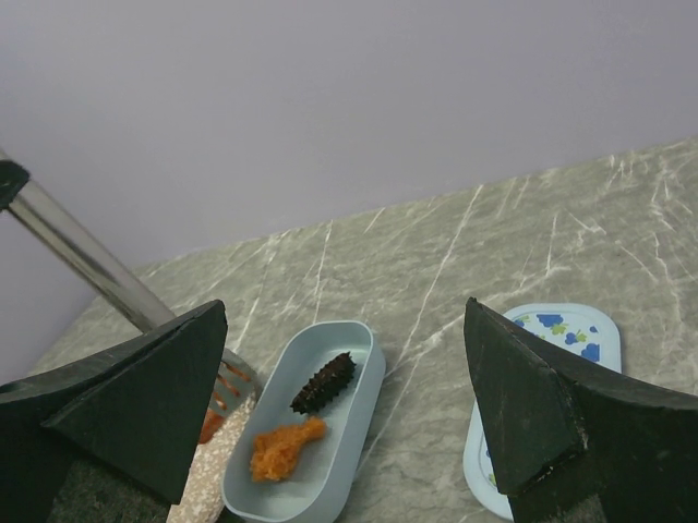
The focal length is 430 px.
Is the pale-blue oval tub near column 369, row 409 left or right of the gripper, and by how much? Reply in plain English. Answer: The lateral shift required before the jaws line up with the pale-blue oval tub is 1.5 centimeters right.
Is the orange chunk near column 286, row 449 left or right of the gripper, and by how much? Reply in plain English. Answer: The lateral shift required before the jaws line up with the orange chunk near column 286, row 449 is 5.3 centimeters left.
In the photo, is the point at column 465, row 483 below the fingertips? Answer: Yes.
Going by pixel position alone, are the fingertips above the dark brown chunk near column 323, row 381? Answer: Yes.
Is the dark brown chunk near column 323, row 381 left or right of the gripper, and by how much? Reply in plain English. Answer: The lateral shift required before the jaws line up with the dark brown chunk near column 323, row 381 is 2.7 centimeters left.
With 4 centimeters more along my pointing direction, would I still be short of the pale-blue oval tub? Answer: Yes
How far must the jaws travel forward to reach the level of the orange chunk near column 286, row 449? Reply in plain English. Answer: Depth-wise, along the approach, the orange chunk near column 286, row 449 lies in front of the fingers by 2.3 centimeters.
